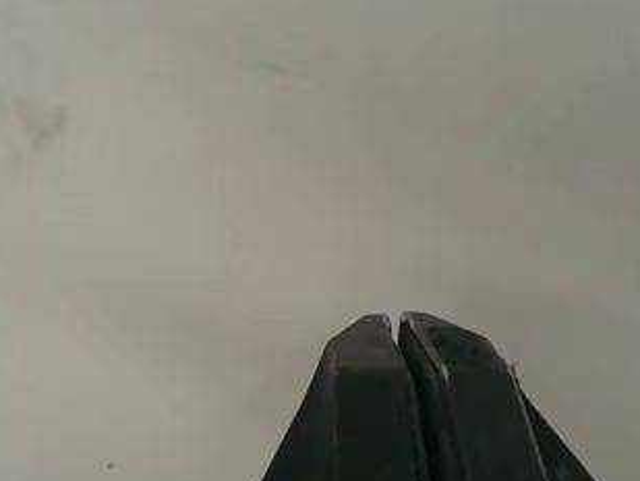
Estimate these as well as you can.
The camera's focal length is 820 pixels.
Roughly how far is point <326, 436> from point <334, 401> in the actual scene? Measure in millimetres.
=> 4 mm
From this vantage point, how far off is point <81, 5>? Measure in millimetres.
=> 168 mm
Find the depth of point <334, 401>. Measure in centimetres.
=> 7.3 cm
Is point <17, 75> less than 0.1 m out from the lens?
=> no
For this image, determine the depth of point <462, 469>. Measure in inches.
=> 2.5 in
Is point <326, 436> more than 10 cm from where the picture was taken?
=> no
